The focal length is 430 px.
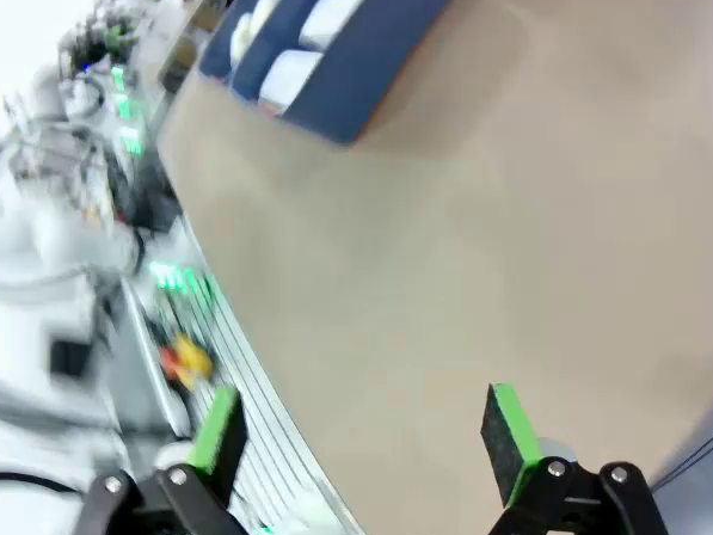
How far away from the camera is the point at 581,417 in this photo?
0.806 feet

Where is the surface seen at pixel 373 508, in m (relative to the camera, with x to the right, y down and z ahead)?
(0.016, 0.213, 0.342)

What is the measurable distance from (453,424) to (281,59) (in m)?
0.50

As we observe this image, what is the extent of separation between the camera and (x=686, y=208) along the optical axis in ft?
0.73

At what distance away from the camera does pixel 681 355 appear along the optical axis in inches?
8.19

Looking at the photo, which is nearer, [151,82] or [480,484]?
[480,484]

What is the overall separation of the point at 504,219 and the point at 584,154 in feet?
0.27

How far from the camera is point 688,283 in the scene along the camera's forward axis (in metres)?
0.21

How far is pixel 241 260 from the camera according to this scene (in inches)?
23.41

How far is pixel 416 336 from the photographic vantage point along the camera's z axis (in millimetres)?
358

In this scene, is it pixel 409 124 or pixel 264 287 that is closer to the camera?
pixel 409 124

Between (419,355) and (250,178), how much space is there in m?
0.42

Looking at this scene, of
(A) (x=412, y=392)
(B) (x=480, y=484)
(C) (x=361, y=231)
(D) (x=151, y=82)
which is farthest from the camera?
(D) (x=151, y=82)

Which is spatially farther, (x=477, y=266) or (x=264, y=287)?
(x=264, y=287)

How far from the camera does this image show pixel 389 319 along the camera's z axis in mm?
382

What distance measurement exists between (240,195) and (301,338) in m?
0.29

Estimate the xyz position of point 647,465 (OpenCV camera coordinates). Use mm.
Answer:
(181, 120, 204)

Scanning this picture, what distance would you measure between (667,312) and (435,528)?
235mm

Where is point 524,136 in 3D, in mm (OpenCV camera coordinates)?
(138, -108, 325)

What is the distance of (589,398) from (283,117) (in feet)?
1.23

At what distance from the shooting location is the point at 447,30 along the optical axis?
41.6cm

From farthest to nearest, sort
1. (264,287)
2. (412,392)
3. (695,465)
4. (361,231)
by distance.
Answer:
1. (264,287)
2. (361,231)
3. (412,392)
4. (695,465)

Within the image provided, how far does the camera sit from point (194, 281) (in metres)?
1.06
